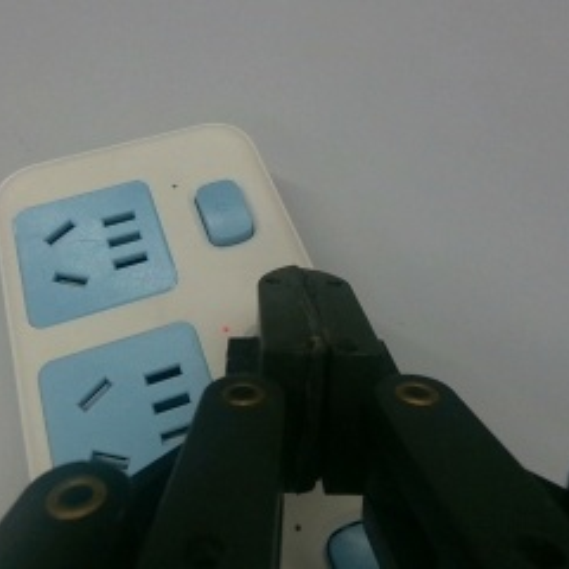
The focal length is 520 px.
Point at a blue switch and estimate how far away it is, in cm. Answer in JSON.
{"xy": [221, 214], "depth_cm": 12.7}
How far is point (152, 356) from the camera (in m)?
0.110
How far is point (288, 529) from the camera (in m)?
0.081
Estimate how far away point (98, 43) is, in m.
0.204
